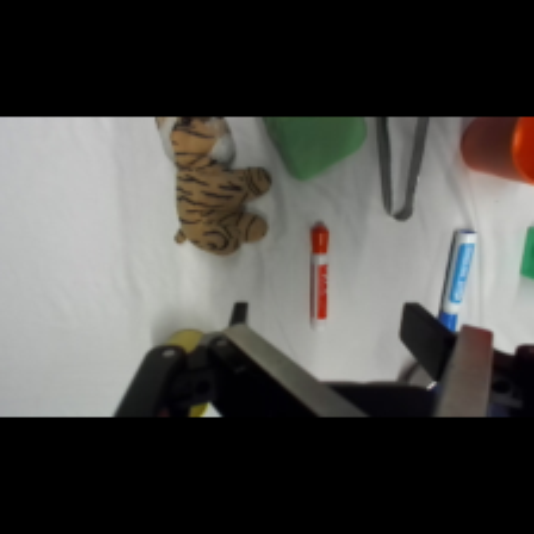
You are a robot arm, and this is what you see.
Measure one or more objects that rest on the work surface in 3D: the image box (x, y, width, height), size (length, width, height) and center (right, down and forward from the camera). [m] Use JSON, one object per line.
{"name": "tiger plush toy", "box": [157, 117, 115, 138], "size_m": [0.112, 0.089, 0.075], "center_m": [-0.044, -0.075, 0.270]}

